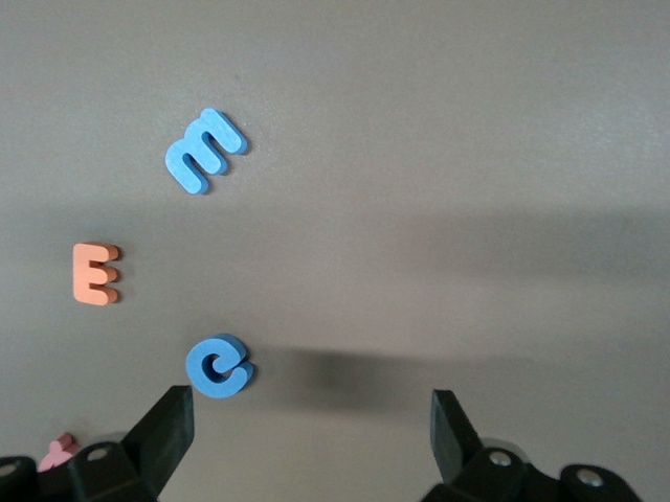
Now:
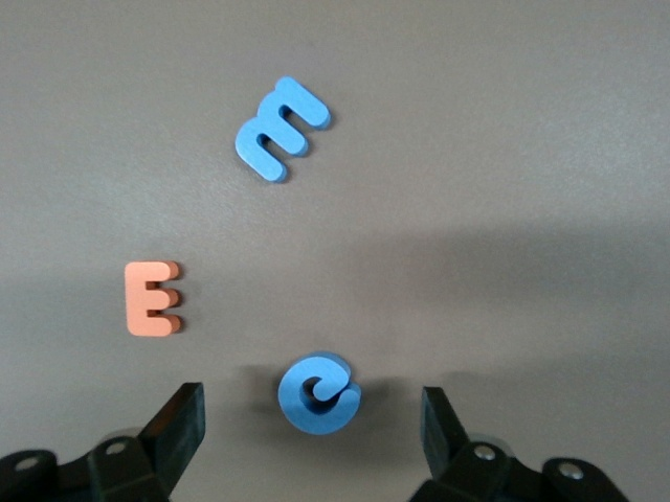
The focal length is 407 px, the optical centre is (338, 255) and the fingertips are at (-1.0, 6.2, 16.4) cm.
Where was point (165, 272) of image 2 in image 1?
[105, 254]
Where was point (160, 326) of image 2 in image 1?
[100, 297]
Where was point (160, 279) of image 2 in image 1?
[101, 260]
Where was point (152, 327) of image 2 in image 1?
[93, 297]
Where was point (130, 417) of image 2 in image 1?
[75, 365]
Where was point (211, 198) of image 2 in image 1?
[144, 200]
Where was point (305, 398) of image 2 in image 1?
[206, 369]
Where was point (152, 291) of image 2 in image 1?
[93, 268]
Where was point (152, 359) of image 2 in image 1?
[94, 321]
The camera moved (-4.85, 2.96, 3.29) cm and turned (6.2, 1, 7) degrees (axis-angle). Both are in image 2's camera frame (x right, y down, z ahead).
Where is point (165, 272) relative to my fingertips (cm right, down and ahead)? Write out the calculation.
In image 1: (105, 254)
Lens distortion: small
Corrected for the turn = (105, 254) rotated by (-6.2, -1, -7) degrees = (98, 328)
Parallax in x = 98 - 165 = -67 px
Pixels from centre = 98 - 338 = -240 px
Depth = (focal length × move right - pixels from centre × move ahead) / parallax = (407 × (-4.85) - (-240) × 3.29) / (-67) = (-1973.95 - (-789.6)) / (-67) = -1184.35 / (-67) = 17.7 cm
Right of the camera = (x - centre x) × depth / focal length = (165 - 338) × 17.7 / 407 = -7.5 cm
Down from the camera = (y - centre y) × depth / focal length = (272 - 255) × 17.7 / 407 = 0.7 cm
From the fingertips = (right, down, depth) - fingertips = (-7.5, 0.7, 17.7) - (-1.0, 6.2, 16.4) = (-6.5, -5.5, 1.3) cm
Between the fingers? no
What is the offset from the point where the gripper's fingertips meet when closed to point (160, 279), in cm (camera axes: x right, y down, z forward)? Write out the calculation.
In image 1: (101, 260)
Lens distortion: small
Corrected for the turn = (101, 260) rotated by (-6.2, -1, -7) degrees = (94, 335)
Parallax in x = 94 - 160 = -66 px
Pixels from centre = 94 - 338 = -244 px
Depth = (focal length × move right - pixels from centre × move ahead) / parallax = (407 × (-4.85) - (-244) × 3.29) / (-66) = (-1973.95 - (-802.76)) / (-66) = -1171.19 / (-66) = 17.7 cm
Right of the camera = (x - centre x) × depth / focal length = (160 - 338) × 17.7 / 407 = -7.7 cm
Down from the camera = (y - centre y) × depth / focal length = (279 - 255) × 17.7 / 407 = 1.0 cm
From the fingertips = (right, down, depth) - fingertips = (-7.7, 1.0, 17.7) - (-1.0, 6.2, 16.4) = (-6.7, -5.2, 1.3) cm
Between the fingers? no
